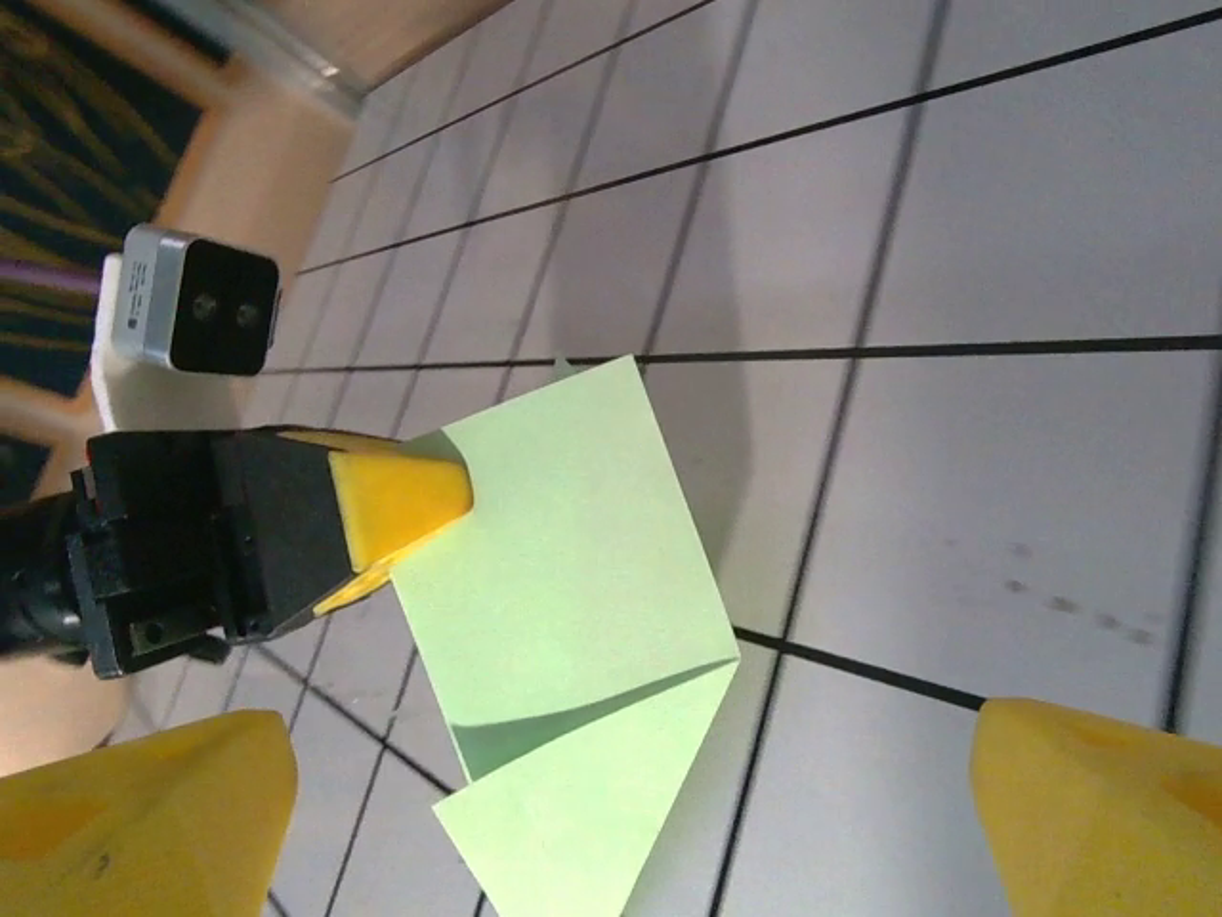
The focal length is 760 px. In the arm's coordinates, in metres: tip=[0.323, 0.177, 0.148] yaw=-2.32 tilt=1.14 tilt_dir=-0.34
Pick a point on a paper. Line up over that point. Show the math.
Paper: at (566, 612)
Spot straight below the gripper: (997, 815)
Error right in the picture ≈ -0.088 m
Error up in the picture ≈ 0.058 m
Picture right, in the arm's axes = (cos(yaw), sin(yaw)) = (cos(-2.32), sin(-2.32)) = (-0.681, -0.732)
Picture up, in the arm's axes = (-sin(yaw), cos(yaw)) = (0.732, -0.681)
Move = error right · picture right + error up · picture up = -0.088 · (-0.681, -0.732) + 0.058 · (0.732, -0.681) = (0.102, 0.025) m
Target = tip + move = (0.323, 0.177) + (0.102, 0.025) = (0.425, 0.202) m
Distance to move = √(0.102² + 0.025²) = 0.105 m
Lined up already (within 0.02 m)? 0.105 ≥ 0.02, so no
